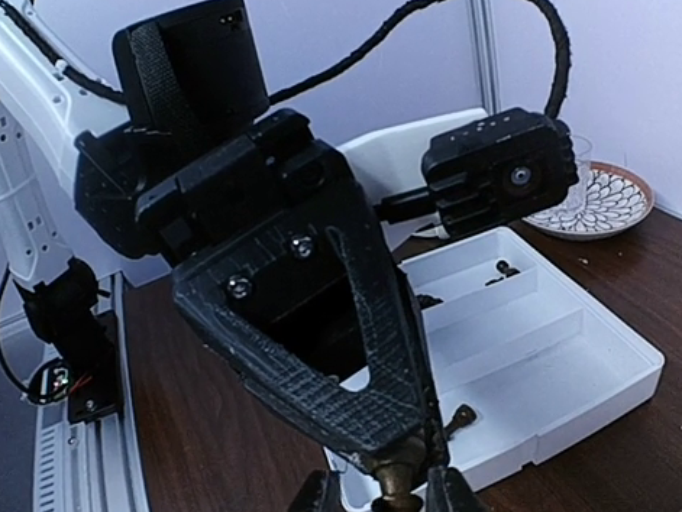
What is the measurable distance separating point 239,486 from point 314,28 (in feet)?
2.070

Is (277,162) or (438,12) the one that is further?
(438,12)

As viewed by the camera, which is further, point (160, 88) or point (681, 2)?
point (681, 2)

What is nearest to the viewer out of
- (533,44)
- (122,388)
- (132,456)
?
(132,456)

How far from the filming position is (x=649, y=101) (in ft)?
1.831

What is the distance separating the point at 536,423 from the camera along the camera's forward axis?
367 mm

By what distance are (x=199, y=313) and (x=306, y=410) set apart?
0.143 feet

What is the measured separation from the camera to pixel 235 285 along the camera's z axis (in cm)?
13.8

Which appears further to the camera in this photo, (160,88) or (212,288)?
(160,88)

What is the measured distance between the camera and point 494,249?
0.561 metres

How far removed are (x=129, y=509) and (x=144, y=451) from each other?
6.7 cm

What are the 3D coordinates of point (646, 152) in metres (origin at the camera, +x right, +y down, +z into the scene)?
(0.434, -0.144, 0.594)

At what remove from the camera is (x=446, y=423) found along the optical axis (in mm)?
391

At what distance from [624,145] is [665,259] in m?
0.220

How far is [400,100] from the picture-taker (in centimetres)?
81.6

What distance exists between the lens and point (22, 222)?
0.410 m

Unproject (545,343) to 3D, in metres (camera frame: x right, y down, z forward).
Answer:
(0.190, 0.084, 0.429)

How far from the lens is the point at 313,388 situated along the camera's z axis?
0.113 meters

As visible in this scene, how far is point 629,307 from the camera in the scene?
449 mm

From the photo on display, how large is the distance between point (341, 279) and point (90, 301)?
45.1 cm

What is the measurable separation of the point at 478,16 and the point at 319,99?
0.343 metres

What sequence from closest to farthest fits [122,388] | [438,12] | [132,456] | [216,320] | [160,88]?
[216,320]
[160,88]
[132,456]
[122,388]
[438,12]

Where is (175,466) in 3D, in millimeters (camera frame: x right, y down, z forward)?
(-154, 194, 409)
